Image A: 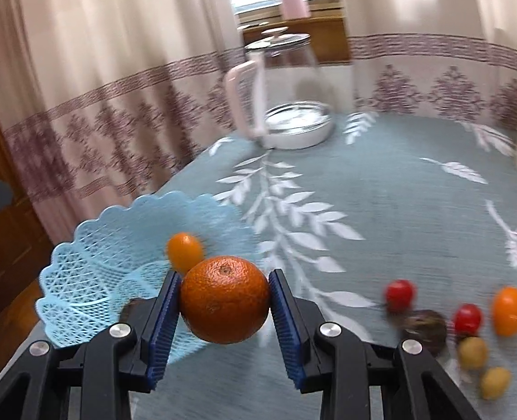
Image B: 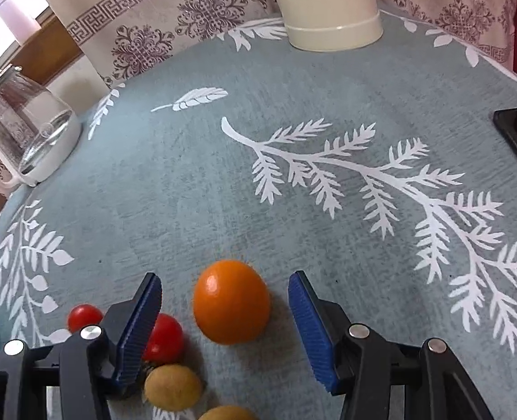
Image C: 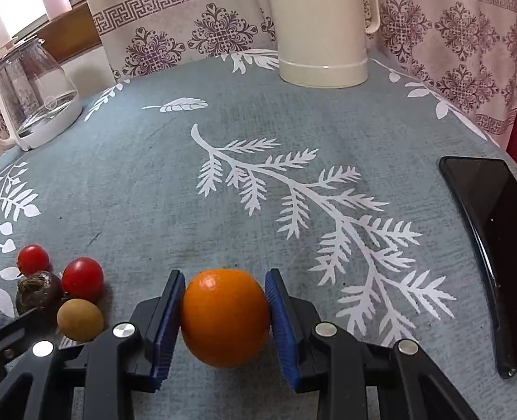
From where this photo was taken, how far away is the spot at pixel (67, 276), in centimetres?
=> approximately 13.8 centimetres
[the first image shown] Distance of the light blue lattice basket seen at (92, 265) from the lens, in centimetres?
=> approximately 26.6 centimetres
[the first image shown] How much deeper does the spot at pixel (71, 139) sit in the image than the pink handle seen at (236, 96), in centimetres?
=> approximately 58.3 centimetres
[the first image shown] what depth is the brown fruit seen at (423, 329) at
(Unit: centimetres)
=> approximately 16.5 centimetres
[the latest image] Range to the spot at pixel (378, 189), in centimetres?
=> approximately 18.2 centimetres
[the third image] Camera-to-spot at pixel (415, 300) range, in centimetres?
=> approximately 12.4 centimetres
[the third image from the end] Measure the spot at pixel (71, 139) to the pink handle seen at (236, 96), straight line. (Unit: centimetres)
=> approximately 98.4 centimetres
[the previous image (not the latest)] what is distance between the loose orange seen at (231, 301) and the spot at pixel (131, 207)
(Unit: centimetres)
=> approximately 15.0 centimetres
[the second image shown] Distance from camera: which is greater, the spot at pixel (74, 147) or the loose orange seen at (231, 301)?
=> the spot at pixel (74, 147)
